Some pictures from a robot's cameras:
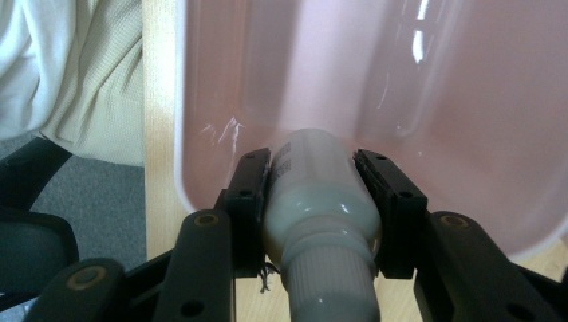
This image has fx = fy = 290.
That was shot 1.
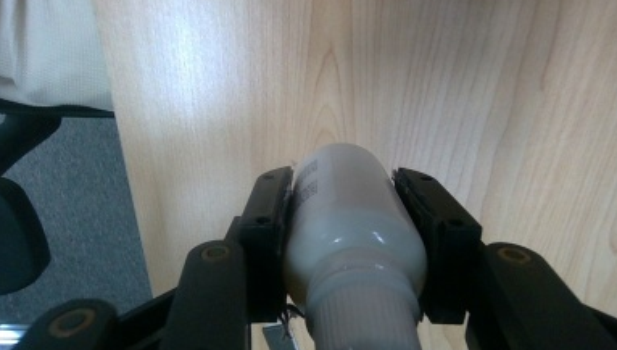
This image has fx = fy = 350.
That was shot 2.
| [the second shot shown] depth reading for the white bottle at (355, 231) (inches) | 2.8 |
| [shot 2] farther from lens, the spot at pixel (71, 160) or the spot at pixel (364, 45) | spot at pixel (71, 160) |
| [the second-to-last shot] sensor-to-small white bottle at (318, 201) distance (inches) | 2.9 |
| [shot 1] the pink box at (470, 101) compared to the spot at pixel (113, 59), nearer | pink box at (470, 101) |
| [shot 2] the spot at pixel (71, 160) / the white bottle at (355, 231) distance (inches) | 37.3 |
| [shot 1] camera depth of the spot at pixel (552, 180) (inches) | 4.9 |
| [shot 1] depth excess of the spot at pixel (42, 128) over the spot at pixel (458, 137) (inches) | 3.1 |
